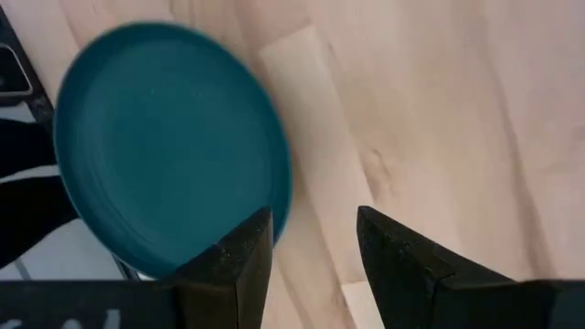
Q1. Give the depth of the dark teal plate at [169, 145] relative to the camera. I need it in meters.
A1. Roughly 0.232 m.

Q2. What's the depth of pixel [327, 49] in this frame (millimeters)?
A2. Roughly 192 mm.

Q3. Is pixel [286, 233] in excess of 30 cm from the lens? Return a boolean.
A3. False

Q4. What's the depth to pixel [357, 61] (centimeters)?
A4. Roughly 19.0 cm.

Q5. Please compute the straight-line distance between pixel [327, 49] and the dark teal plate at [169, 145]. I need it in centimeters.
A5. Roughly 13.9 cm.

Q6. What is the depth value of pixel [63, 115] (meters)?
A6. Roughly 0.237 m.

